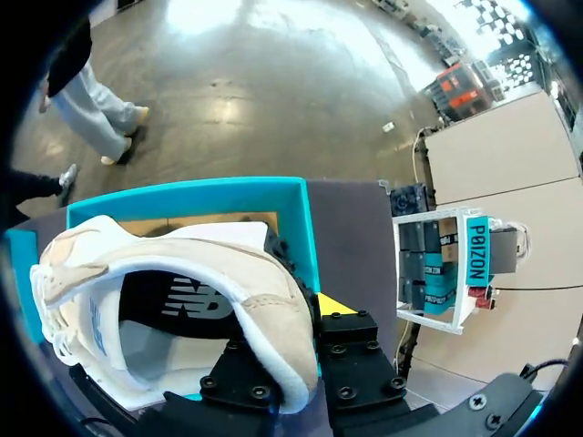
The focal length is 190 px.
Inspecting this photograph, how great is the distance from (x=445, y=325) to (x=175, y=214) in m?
1.458

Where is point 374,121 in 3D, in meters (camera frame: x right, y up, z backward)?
(0.706, 1.026, -1.634)

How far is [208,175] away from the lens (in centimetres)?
103.2

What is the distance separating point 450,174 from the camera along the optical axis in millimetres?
1534

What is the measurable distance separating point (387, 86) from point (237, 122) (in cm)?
206.8

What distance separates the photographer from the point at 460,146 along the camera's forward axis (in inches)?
53.19

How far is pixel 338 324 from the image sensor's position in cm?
8.0

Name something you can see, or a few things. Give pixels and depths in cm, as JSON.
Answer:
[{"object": "open box", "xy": [301, 218], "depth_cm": 25.3}]

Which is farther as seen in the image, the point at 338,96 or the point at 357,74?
the point at 357,74

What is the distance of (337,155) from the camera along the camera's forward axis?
1.396m

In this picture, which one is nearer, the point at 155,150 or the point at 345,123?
the point at 155,150

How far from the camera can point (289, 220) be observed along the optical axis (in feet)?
0.979

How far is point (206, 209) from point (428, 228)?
1.302 metres

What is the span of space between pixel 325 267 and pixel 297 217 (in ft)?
0.598

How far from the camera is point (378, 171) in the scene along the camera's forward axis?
155.1 cm

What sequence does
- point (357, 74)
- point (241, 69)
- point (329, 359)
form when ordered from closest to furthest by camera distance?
point (329, 359), point (241, 69), point (357, 74)

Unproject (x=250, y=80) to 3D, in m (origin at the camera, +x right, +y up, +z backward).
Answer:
(-0.439, 1.161, -1.189)

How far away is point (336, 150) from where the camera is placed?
1399mm
